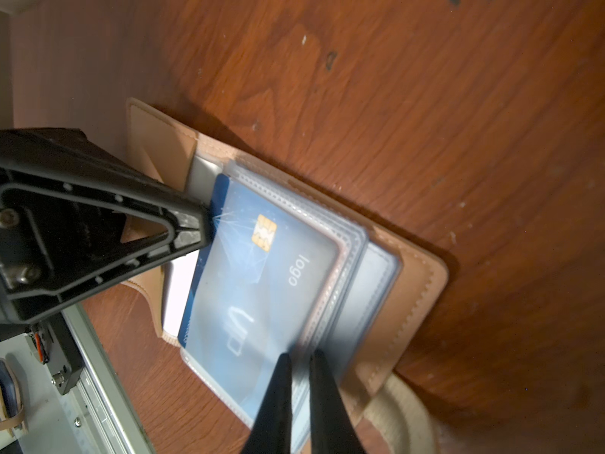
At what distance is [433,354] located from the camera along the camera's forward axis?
0.081 metres

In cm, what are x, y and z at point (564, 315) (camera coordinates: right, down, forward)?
(6.5, 2.0, 6.3)

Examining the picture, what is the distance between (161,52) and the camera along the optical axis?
119 mm

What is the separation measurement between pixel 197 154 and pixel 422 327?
0.110m

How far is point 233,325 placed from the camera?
0.118 meters

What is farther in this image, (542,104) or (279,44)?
(279,44)

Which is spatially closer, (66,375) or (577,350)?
(577,350)

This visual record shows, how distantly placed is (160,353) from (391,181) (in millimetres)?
178

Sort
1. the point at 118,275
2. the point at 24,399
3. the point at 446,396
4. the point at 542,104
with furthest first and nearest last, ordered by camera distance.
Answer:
1. the point at 24,399
2. the point at 118,275
3. the point at 446,396
4. the point at 542,104

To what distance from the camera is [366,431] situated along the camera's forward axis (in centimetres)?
9.9

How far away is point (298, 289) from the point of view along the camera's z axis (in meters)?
0.096

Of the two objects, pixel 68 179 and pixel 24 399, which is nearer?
pixel 68 179

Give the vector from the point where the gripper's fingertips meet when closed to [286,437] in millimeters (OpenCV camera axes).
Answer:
(-3, 4, -27)

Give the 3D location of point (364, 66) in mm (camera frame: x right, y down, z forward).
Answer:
(19, -45, 76)

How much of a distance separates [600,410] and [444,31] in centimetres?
9.6

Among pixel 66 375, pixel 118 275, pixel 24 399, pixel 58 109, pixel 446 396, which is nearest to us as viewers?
pixel 446 396

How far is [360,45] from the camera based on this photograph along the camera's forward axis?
0.246 feet

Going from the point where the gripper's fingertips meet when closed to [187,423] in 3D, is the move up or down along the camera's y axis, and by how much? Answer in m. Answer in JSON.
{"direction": "down", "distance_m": 0.071}

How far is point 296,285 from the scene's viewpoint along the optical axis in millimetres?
96

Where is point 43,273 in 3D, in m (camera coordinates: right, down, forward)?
(-0.110, 0.018, 0.109)

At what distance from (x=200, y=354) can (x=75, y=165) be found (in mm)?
99

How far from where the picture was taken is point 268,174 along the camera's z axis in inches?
3.89

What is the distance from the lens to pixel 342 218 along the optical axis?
0.085 metres

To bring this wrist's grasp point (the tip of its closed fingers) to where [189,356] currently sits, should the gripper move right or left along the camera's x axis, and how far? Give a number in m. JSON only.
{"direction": "left", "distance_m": 0.061}

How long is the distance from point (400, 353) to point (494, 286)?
3.4cm

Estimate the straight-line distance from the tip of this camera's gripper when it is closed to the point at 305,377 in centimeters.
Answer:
0.9

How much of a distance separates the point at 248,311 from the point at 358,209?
64 millimetres
